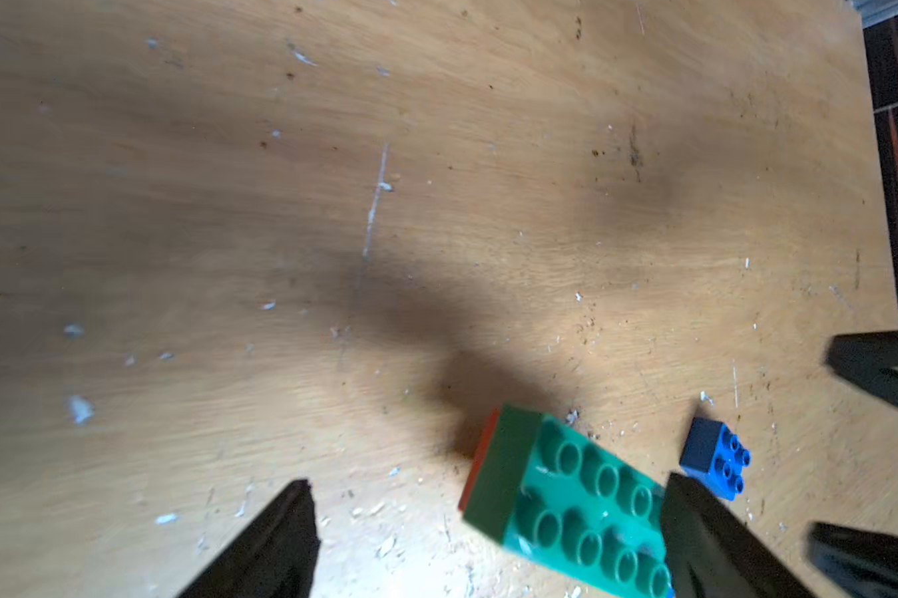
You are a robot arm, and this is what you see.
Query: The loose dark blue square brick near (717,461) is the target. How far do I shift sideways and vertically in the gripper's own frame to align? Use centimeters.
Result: right 14.0 centimeters / down 14.0 centimeters
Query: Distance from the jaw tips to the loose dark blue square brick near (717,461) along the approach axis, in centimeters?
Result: 12.1 centimeters
